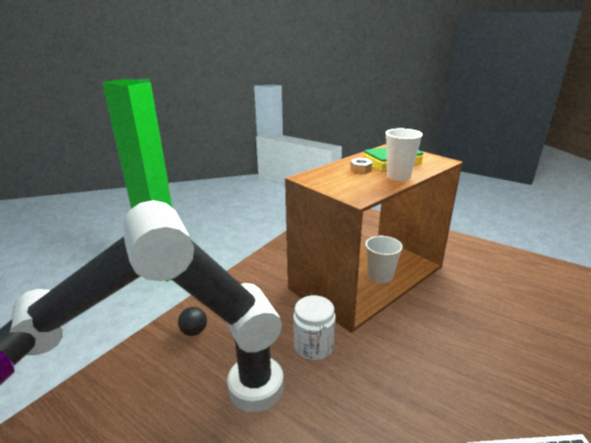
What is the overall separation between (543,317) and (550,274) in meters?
0.18

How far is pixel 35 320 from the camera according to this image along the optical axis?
58.3 centimetres

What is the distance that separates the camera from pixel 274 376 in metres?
0.66

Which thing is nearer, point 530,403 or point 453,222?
point 530,403

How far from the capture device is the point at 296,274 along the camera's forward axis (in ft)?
2.87

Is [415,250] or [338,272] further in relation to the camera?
[415,250]

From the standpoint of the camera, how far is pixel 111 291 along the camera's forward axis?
519 mm

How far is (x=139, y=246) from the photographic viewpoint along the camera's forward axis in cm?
43.4

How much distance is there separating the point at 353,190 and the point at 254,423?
16.77 inches

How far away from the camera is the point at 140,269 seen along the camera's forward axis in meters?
0.45

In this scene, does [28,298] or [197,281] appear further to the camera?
[28,298]

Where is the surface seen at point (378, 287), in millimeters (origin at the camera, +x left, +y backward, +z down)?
(-190, -910, 151)

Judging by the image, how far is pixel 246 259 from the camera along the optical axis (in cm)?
103.3

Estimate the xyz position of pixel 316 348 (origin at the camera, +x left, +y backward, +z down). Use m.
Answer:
(-0.037, -0.712, 0.228)

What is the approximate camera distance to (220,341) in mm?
779

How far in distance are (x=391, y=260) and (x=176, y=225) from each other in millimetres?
565

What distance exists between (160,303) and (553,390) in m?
1.72

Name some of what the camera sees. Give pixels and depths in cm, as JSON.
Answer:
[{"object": "cup", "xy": [402, 152], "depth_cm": 74.1}, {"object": "ball", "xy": [192, 321], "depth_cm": 76.1}, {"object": "jar", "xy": [314, 328], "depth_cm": 69.4}]
